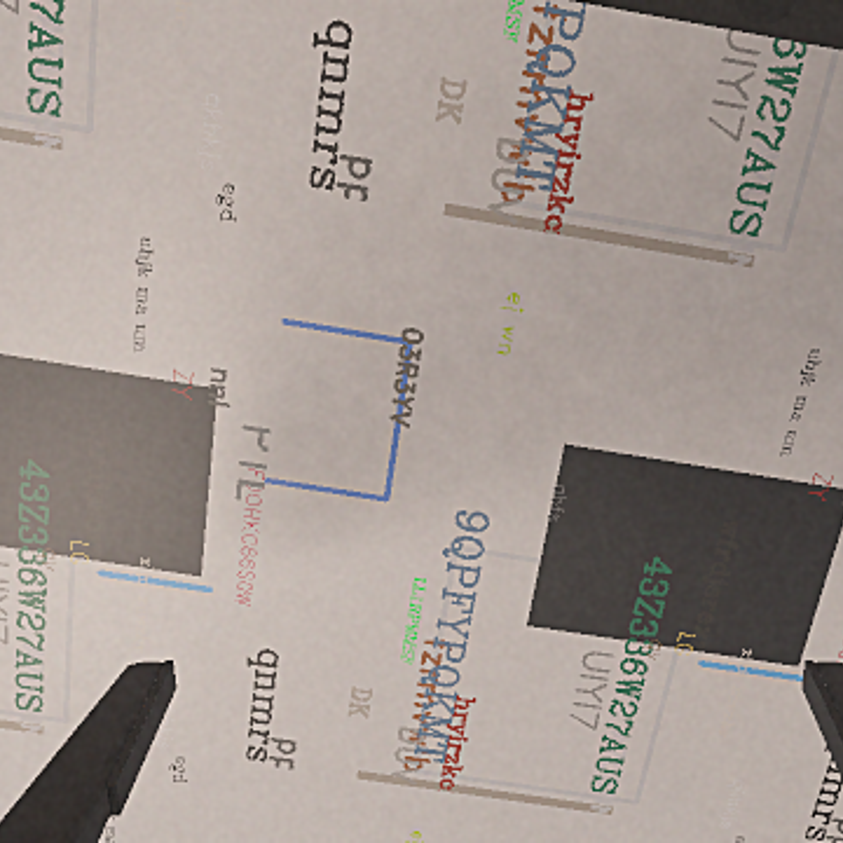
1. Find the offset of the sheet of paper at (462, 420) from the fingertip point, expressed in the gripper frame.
left 0.5 centimetres / up 3.3 centimetres / forward 3.3 centimetres
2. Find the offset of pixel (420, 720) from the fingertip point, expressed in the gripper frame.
left 1.4 centimetres / down 3.3 centimetres / forward 3.2 centimetres
